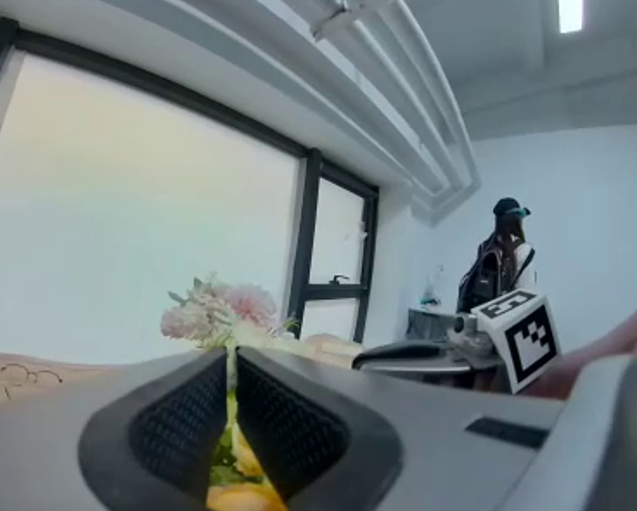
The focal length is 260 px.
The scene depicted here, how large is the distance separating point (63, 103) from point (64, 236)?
20.89 inches

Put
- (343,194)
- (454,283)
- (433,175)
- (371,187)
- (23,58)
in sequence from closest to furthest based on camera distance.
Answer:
1. (23,58)
2. (343,194)
3. (371,187)
4. (433,175)
5. (454,283)

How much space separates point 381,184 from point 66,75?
225.0cm

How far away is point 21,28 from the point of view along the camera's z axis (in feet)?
0.971

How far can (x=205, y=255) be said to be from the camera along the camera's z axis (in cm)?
114.1

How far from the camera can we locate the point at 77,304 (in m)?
0.697

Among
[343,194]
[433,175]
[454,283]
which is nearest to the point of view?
[343,194]

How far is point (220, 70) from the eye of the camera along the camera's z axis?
2.621 ft

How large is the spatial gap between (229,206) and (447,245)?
2494 mm

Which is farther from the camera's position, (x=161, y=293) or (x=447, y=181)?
(x=447, y=181)

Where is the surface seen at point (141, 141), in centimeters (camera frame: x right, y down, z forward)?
(-70.2, -46.9, 82.7)

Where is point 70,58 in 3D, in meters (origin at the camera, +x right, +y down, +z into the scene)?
(-0.854, -0.732, 0.492)

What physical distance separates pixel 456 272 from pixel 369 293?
3.825ft

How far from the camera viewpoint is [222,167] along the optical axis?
1170 mm

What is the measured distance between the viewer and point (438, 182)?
271.3 centimetres

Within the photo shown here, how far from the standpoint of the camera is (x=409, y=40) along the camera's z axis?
3.009ft

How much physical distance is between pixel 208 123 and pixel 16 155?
0.863 meters

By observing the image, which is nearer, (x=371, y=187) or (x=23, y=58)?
(x=23, y=58)

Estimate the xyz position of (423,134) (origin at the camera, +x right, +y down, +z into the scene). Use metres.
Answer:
(0.751, -0.786, 1.722)

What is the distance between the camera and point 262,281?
1.449 meters

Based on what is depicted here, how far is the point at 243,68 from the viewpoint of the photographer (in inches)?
31.89

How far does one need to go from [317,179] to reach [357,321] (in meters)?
1.279
